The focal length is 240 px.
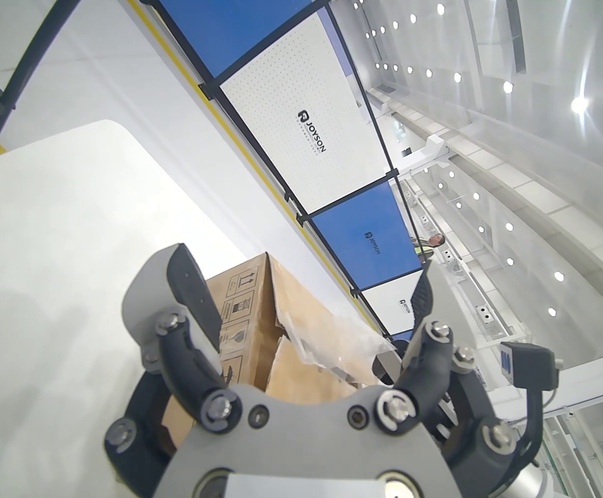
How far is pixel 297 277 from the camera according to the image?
2191 millimetres

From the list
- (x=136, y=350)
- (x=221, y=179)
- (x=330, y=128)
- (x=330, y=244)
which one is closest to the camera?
(x=136, y=350)

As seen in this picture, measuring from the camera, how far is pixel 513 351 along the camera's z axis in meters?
0.190

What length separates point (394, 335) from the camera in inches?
156.83

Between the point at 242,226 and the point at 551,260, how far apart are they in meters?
6.101

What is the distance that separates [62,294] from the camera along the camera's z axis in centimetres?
24.1

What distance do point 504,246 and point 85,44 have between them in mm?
7665

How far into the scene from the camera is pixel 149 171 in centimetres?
40.0

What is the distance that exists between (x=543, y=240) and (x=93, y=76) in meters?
6.862

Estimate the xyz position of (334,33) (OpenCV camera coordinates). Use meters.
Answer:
(0.240, -1.615, 1.697)

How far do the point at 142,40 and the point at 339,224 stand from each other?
7.340 ft

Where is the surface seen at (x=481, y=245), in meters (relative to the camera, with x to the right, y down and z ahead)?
(4.848, -0.086, 6.084)

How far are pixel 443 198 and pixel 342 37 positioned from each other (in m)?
6.088

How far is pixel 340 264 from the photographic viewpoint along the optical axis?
124.09 inches

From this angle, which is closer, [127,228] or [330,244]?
[127,228]

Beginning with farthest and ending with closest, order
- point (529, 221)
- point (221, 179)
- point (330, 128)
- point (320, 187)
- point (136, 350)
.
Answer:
point (529, 221) → point (320, 187) → point (330, 128) → point (221, 179) → point (136, 350)

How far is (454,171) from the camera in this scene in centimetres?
624.1

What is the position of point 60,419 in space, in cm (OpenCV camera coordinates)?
(-22.1, 15.6, 20.1)

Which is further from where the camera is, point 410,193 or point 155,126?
point 410,193

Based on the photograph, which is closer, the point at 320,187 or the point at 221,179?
the point at 221,179

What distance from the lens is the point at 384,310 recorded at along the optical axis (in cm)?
372.3

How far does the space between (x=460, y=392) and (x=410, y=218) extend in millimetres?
2922

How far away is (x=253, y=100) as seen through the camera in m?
1.998
